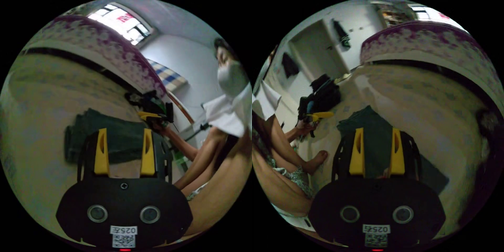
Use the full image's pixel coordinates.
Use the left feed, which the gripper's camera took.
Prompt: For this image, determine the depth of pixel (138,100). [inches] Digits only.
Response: 42.0

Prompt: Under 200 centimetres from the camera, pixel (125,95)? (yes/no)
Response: Yes

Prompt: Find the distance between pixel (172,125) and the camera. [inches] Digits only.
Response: 46.2

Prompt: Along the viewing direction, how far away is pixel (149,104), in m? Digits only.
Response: 1.062

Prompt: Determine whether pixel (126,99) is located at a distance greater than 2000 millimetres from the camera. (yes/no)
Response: No

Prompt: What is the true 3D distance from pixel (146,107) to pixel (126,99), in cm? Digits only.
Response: 31.7

